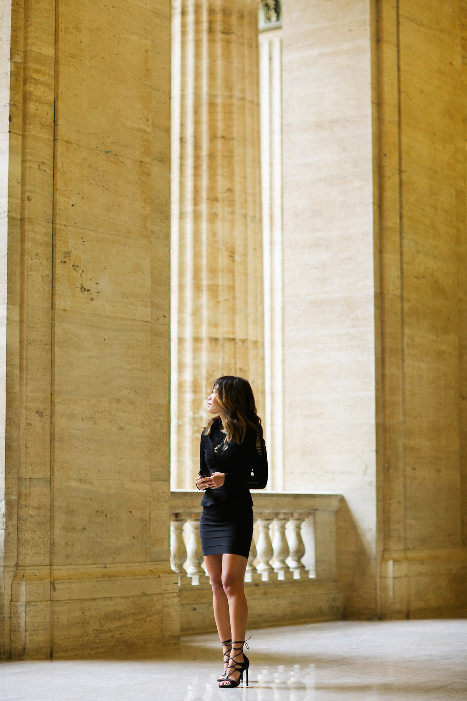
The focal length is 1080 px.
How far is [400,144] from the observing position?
1376cm

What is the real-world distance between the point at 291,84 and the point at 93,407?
639 cm

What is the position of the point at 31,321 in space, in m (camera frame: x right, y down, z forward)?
(-1.74, -0.25, 9.34)

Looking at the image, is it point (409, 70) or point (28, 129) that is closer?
point (28, 129)

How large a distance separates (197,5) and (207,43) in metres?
0.70

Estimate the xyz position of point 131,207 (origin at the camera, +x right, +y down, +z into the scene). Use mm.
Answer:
(-973, -1361, 10336)

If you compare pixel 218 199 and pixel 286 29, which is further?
pixel 218 199

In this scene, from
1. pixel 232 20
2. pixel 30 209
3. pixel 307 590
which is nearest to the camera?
pixel 30 209

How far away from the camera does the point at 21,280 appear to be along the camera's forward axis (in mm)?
9297

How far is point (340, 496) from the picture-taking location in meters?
13.2

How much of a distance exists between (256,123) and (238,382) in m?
11.9

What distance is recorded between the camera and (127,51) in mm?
10492

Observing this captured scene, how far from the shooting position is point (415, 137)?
1402 cm

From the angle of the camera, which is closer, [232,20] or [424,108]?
[424,108]

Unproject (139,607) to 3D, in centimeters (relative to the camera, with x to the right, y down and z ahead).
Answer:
(-85, 234, 984)

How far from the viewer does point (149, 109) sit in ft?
35.0

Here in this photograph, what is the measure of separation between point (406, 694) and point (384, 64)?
8.70 m

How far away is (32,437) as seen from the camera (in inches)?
364

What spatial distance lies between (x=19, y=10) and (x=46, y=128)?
105 centimetres

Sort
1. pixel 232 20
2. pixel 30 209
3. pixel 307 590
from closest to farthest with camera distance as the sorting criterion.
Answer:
1. pixel 30 209
2. pixel 307 590
3. pixel 232 20

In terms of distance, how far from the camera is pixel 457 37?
594 inches

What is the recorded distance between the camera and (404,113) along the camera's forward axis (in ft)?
45.5

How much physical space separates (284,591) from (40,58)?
640 cm
